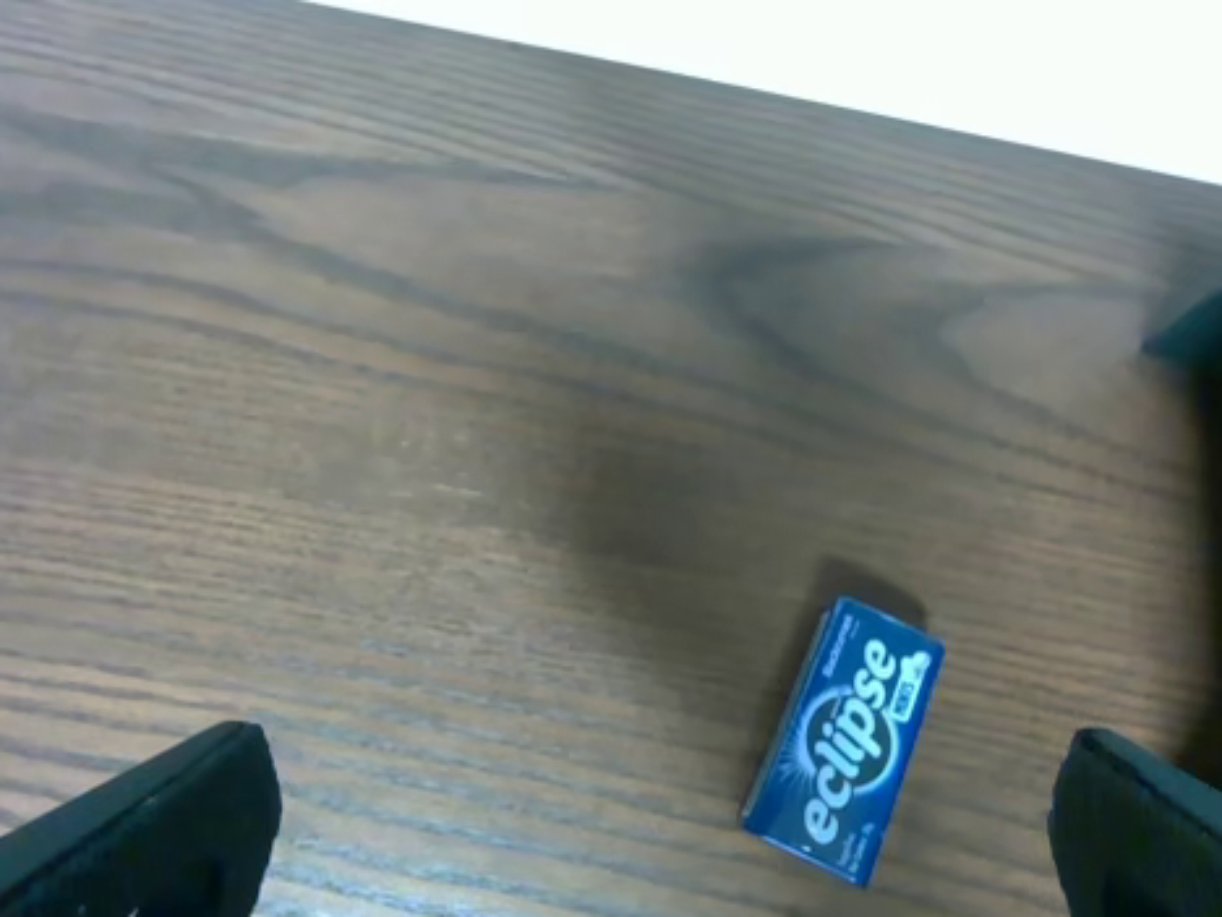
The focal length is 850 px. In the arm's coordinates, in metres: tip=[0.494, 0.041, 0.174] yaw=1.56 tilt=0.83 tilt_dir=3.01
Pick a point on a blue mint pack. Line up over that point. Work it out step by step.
Blue mint pack: at (849, 743)
Spot straight below the gripper: (581, 784)
Offset right in the image ≈ 0.079 m
Offset up in the image ≈ 0.012 m
Image right, in the arm's axes = (cos(yaw), sin(yaw)) = (cos(1.56), sin(1.56)) = (0.011, 1.000)
Image up, in the arm's axes = (-sin(yaw), cos(yaw)) = (-1.000, 0.011)
Move = offset right × image right + offset up × image up = 0.079 × (0.011, 1.000) + 0.012 × (-1.000, 0.011) = (-0.011, 0.079) m
Target = tip + move = (0.494, 0.041) + (-0.011, 0.079) = (0.483, 0.120) m
Distance to move = √((-0.011)² + 0.079²) = 0.080 m
Lined up before moving (within 0.02 m)? 0.080 ≥ 0.02, so no
